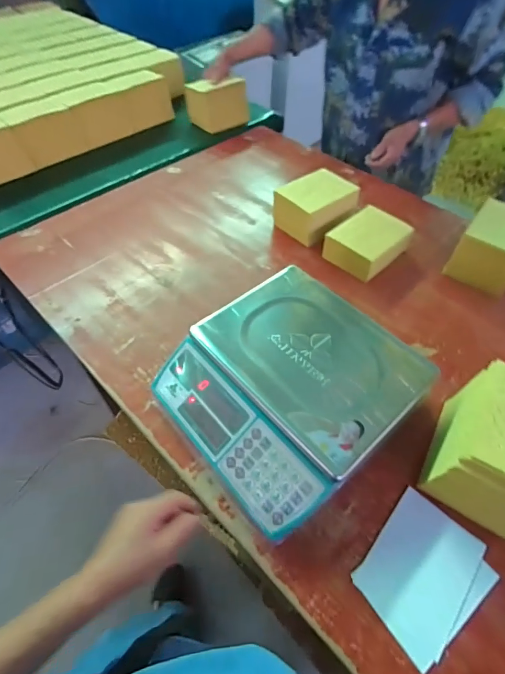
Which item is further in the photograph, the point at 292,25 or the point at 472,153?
the point at 472,153

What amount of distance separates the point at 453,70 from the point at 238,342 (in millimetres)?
926

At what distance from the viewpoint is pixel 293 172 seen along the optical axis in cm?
100.3

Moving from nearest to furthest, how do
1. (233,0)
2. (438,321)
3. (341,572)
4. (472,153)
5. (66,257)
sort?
(341,572) < (438,321) < (66,257) < (233,0) < (472,153)

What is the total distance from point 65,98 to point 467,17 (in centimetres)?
99.9

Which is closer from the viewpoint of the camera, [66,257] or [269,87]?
[66,257]

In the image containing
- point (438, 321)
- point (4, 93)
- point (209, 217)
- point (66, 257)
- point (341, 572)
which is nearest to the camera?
point (341, 572)

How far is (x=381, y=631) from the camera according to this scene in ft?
1.321

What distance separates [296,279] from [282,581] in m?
0.425

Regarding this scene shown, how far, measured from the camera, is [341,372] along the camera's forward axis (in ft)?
1.615

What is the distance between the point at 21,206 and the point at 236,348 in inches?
29.78

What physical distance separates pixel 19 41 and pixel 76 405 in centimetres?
136.0

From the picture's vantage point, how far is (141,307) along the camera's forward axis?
704mm

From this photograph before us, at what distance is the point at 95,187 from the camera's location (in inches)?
36.91

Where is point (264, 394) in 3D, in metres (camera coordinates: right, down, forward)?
(0.015, 0.077, 0.477)

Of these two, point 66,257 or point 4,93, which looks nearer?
point 66,257

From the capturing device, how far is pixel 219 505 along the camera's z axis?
0.481m

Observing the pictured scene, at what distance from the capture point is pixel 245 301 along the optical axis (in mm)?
564

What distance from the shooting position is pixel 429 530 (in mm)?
464

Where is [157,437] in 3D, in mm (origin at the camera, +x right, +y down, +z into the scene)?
(-144, 151, 537)

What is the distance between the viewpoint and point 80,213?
2.920 feet

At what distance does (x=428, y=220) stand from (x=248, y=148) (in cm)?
56.8

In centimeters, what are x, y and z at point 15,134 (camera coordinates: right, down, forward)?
(-61.0, -51.9, 91.9)
